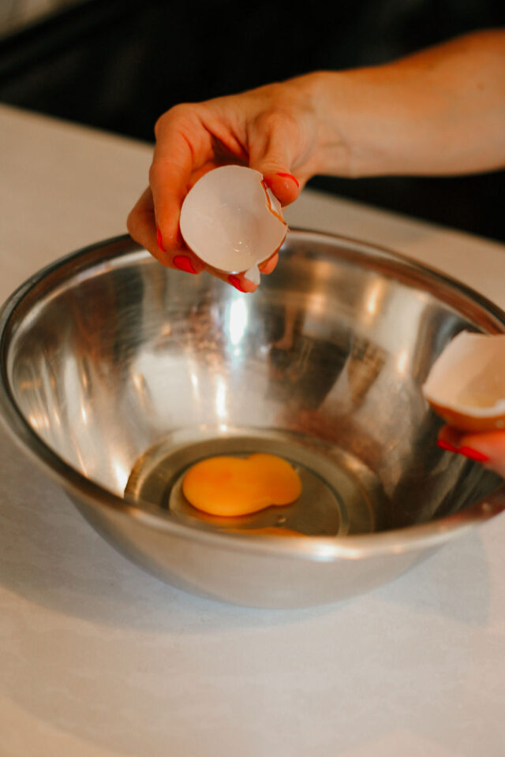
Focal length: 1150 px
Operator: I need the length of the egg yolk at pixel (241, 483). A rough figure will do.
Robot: 6 cm
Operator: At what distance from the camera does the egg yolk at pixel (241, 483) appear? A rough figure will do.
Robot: 53 cm
